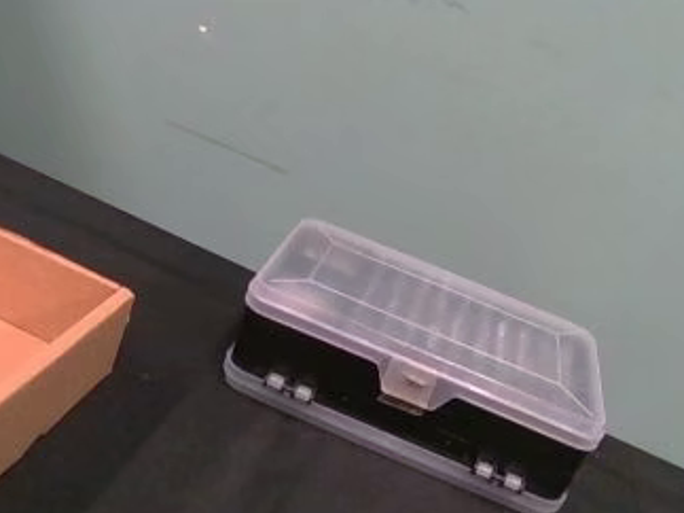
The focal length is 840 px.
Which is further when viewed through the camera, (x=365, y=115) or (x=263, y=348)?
(x=365, y=115)

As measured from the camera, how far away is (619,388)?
0.70 meters

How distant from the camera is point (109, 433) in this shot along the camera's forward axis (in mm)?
306

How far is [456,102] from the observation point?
65.2 cm

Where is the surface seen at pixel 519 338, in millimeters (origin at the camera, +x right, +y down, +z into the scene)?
(79, 37, 378)

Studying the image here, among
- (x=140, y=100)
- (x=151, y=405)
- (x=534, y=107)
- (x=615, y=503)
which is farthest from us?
(x=140, y=100)

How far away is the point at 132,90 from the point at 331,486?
50.6 cm

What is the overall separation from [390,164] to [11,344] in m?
0.41

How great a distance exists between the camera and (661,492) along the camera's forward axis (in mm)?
398

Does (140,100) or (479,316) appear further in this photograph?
(140,100)

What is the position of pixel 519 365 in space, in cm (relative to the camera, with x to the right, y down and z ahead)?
(7.5, 4.6, 35.7)

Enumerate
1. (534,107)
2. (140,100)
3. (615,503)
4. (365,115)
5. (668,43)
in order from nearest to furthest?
(615,503), (668,43), (534,107), (365,115), (140,100)

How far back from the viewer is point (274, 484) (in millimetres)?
314

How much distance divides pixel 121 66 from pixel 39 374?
51.7 centimetres

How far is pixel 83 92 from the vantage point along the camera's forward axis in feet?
2.45

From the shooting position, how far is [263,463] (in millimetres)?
321

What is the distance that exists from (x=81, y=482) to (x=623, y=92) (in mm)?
484

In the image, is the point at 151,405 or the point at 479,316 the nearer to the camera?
the point at 151,405

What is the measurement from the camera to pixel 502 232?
679 mm

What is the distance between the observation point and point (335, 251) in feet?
1.28

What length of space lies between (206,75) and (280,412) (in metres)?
0.43

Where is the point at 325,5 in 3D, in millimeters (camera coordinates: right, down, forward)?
(-14, -197, 655)

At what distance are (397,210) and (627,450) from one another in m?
0.33
